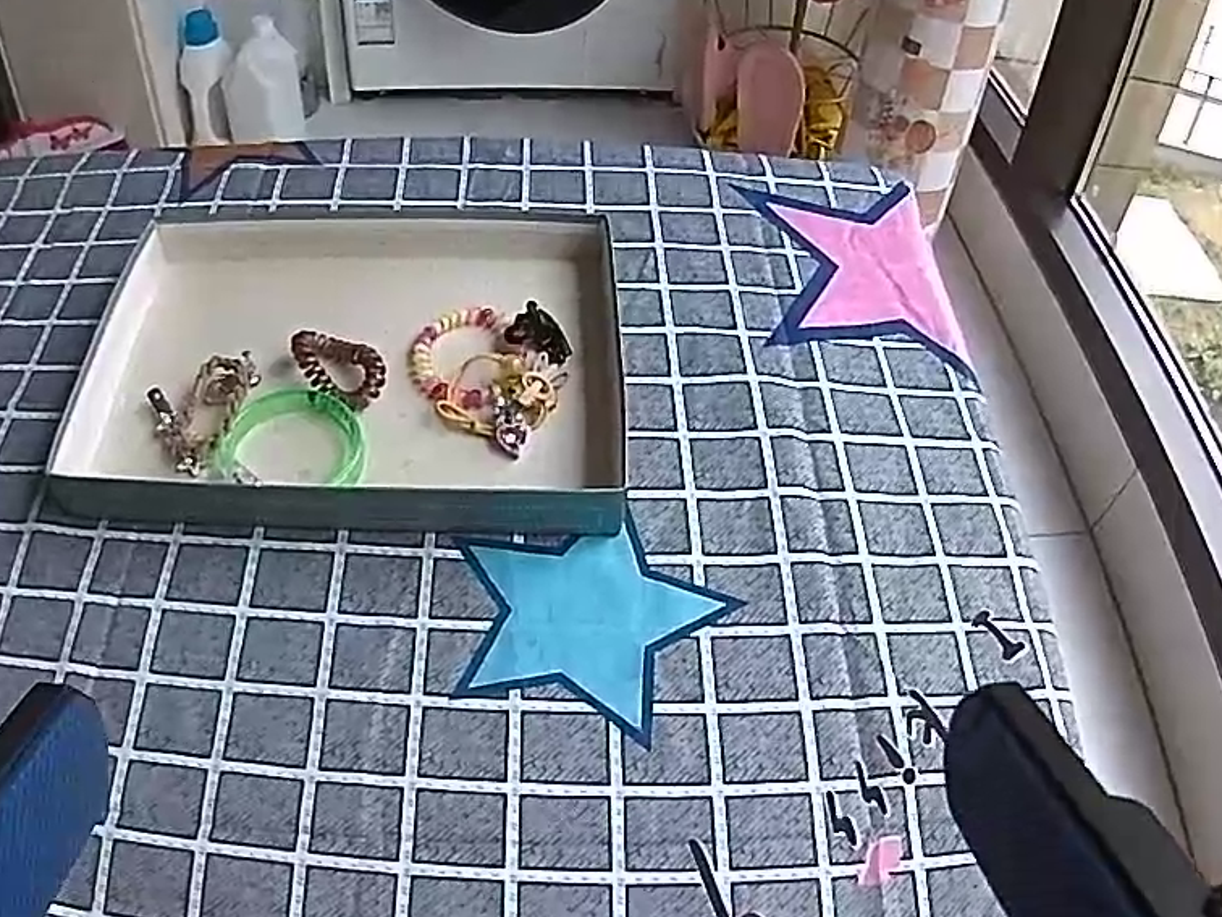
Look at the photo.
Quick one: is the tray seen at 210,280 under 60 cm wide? yes
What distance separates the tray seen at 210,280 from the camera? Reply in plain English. The z-distance from the camera to the tray seen at 210,280 is 60.9 cm.
